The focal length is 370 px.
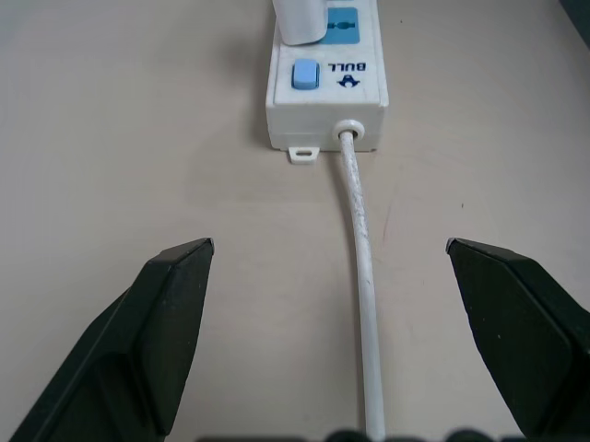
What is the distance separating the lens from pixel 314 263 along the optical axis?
0.16m

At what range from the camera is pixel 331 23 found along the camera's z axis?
0.650 ft

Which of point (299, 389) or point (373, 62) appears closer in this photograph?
point (299, 389)

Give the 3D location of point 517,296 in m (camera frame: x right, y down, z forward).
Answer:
(0.044, 0.014, 0.070)

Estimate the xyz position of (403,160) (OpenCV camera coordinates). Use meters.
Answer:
(0.057, -0.033, 0.191)

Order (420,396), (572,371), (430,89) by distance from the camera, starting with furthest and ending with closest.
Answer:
(430,89) → (420,396) → (572,371)

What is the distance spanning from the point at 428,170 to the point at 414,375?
101 millimetres

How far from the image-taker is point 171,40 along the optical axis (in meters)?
0.24

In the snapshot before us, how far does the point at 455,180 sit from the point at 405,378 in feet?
0.33

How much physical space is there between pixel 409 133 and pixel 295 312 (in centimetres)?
11.7

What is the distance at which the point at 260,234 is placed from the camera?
172 mm

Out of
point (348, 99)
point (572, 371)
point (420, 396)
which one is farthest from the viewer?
point (348, 99)

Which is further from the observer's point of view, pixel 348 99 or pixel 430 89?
pixel 430 89

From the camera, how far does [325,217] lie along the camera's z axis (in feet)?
0.58

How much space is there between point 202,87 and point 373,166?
0.370ft

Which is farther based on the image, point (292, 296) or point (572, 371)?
point (292, 296)

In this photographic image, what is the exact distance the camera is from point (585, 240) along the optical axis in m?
0.17

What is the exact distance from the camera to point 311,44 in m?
0.19

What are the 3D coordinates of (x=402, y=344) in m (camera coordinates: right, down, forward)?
(0.044, 0.050, 0.146)

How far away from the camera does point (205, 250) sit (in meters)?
0.10

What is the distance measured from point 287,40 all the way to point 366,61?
0.143 feet

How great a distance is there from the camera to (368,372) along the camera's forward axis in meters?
0.14
